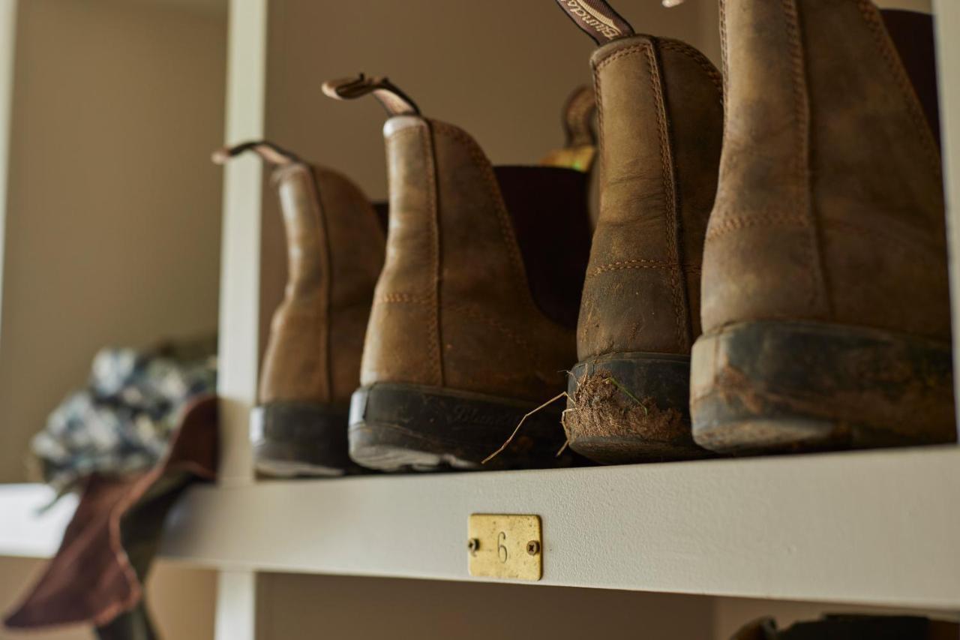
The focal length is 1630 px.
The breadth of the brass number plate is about 32mm.
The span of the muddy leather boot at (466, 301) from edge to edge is 92mm.
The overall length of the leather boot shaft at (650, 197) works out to 124mm.
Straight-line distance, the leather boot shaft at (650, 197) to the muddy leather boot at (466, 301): 117mm.
